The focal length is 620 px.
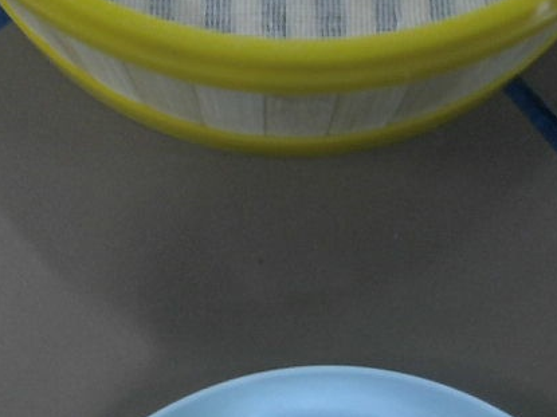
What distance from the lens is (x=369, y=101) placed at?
15.8 centimetres

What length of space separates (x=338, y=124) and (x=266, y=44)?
4.4 centimetres

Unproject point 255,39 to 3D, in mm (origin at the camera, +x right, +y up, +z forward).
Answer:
(-5, 36, 136)

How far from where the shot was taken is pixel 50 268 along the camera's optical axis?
189mm

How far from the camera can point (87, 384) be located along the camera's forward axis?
0.597 feet

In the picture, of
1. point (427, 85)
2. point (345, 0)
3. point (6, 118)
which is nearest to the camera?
point (427, 85)

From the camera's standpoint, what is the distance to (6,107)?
0.199m

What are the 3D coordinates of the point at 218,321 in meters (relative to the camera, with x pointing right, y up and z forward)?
(-0.018, -0.034, 0.186)

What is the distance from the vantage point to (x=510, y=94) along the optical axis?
201 millimetres

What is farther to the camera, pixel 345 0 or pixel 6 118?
pixel 6 118

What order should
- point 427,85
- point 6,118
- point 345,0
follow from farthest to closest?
1. point 6,118
2. point 345,0
3. point 427,85

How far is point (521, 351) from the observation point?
18.6 cm

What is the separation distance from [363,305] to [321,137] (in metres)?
0.052

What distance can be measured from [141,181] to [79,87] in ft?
0.121

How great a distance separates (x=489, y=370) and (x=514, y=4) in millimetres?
103

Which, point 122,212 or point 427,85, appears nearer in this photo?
point 427,85

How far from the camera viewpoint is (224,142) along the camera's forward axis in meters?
0.190

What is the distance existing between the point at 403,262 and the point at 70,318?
0.336 feet

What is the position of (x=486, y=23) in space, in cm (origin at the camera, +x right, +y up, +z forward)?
(4.4, 3.9, 13.8)

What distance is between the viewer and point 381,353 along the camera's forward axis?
185 mm

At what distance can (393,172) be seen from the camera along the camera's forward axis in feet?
0.644

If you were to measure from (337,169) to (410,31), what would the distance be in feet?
0.215

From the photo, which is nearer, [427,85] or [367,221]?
[427,85]
